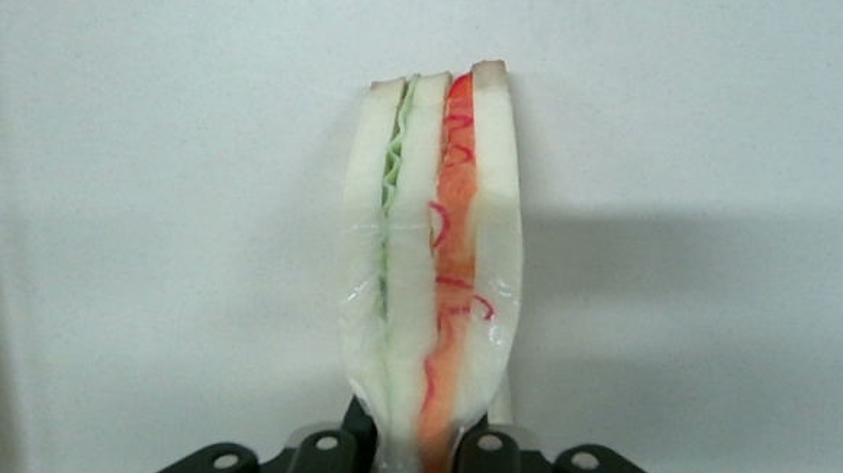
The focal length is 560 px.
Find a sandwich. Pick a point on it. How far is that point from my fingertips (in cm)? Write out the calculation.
Where the fingertips would meet: at (426, 399), depth ~ 16.3 cm
Sandwich: at (433, 257), depth ~ 13.6 cm
Forward = object depth - fingertip depth = 13.6 - 16.3 = -2.7 cm
Right of the fingertips ~ 0.4 cm
Down from the fingertips ~ -4.3 cm
Total distance = sqrt(forward**2 + right**2 + down**2) = sqrt((-2.7)**2 + 0.4**2 + (-4.3)**2) = 5.1 cm
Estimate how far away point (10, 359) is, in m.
0.22
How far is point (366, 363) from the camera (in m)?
0.13
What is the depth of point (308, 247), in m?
0.20
